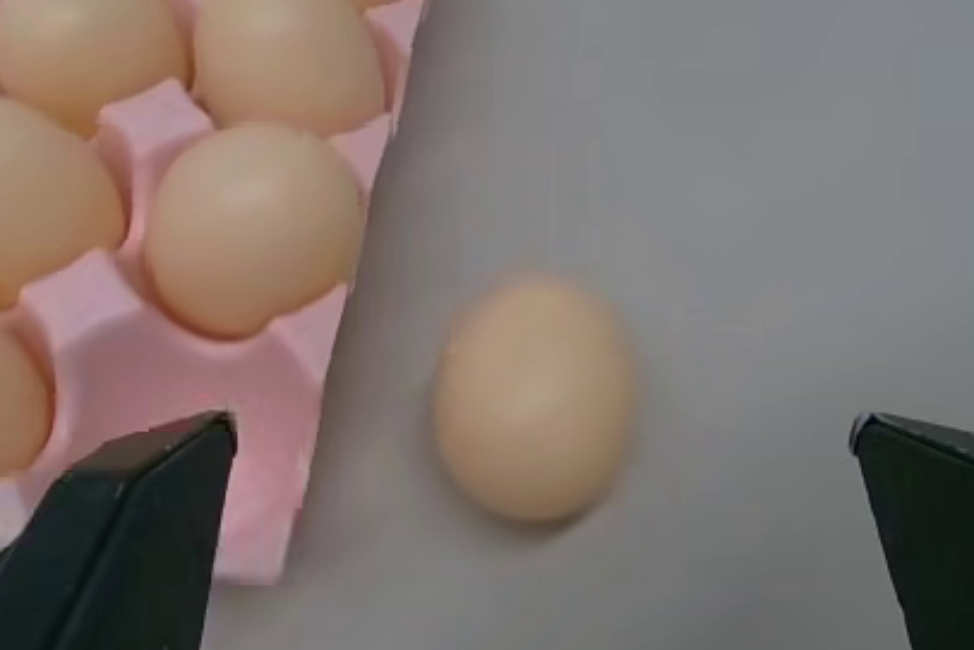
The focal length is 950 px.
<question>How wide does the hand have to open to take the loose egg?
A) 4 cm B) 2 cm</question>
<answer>A)</answer>
